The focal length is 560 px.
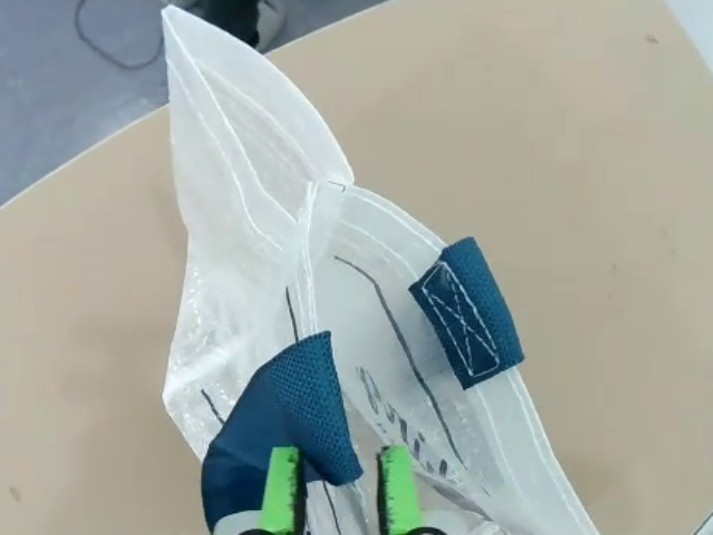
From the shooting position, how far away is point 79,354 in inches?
14.64

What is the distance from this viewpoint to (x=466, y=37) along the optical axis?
49.0cm

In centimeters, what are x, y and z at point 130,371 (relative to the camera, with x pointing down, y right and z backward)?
(7.3, -16.3, -37.8)

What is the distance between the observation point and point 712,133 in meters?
0.547

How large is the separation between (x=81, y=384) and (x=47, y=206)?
5.47 inches

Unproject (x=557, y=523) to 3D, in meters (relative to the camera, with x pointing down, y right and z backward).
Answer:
(0.079, 0.064, -0.155)

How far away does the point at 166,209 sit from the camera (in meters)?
0.405

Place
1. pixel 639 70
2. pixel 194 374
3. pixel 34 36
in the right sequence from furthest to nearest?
pixel 34 36 > pixel 639 70 > pixel 194 374

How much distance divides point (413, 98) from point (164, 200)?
0.223 metres

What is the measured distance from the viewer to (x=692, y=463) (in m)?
0.470

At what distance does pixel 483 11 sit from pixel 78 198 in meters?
0.402

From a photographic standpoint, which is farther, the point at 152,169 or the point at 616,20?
the point at 616,20

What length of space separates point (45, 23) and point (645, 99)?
1.420 meters

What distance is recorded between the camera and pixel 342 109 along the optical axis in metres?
0.450

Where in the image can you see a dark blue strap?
(288, 410)

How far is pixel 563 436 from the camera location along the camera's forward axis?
443mm

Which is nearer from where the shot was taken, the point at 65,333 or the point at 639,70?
the point at 65,333

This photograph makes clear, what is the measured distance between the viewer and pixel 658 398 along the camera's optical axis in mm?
472
